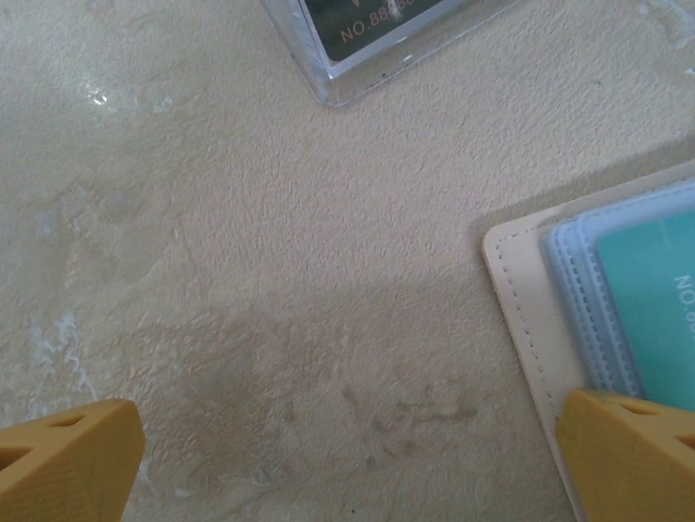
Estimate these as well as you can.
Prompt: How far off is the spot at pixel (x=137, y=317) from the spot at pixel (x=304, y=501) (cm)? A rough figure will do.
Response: Approximately 6 centimeters

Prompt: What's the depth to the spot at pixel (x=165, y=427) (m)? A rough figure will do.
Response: Approximately 0.11 meters

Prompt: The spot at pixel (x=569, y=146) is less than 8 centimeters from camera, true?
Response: No

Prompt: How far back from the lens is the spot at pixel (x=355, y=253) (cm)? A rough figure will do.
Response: Approximately 10 centimeters

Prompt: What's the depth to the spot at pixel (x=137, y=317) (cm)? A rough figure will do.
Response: Approximately 11 centimeters

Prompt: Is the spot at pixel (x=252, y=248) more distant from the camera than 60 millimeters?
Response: Yes

